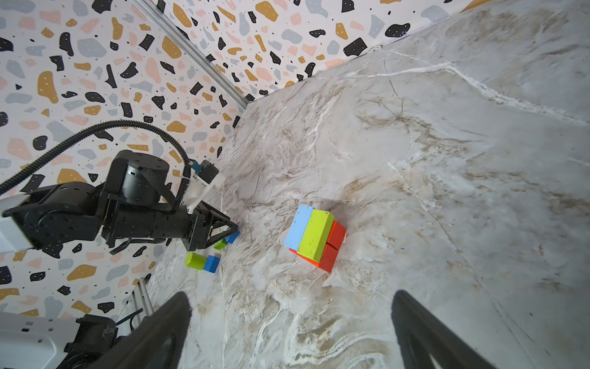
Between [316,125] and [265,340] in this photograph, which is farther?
[316,125]

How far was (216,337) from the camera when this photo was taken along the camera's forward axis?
0.354 metres

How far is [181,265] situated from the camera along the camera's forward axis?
556 mm

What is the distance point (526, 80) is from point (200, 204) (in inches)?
19.75

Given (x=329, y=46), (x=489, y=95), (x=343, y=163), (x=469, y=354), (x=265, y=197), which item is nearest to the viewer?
(x=469, y=354)

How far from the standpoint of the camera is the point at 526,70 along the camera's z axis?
246 mm

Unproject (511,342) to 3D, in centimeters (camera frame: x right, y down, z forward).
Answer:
(16.4, 11.2, 16.1)

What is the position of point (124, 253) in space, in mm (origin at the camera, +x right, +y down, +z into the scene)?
(-558, 211, 673)

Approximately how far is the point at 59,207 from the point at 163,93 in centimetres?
58.3

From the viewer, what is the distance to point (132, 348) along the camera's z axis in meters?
0.062

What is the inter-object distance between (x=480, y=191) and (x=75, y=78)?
93.4cm

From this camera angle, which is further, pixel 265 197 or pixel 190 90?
pixel 190 90

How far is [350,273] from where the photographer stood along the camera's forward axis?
0.263 meters

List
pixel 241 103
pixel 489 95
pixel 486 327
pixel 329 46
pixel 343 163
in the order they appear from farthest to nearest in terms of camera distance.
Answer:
pixel 241 103, pixel 329 46, pixel 343 163, pixel 489 95, pixel 486 327

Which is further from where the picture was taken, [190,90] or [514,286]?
[190,90]

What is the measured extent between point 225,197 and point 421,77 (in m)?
0.513

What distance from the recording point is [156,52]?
693 millimetres

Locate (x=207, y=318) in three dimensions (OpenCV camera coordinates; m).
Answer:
(-0.167, 0.236, 0.393)

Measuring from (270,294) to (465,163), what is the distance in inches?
12.11

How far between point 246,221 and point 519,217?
1.355 feet

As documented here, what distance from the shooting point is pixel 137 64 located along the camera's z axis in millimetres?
664

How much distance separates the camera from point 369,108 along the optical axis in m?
0.384

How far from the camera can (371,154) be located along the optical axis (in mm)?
330
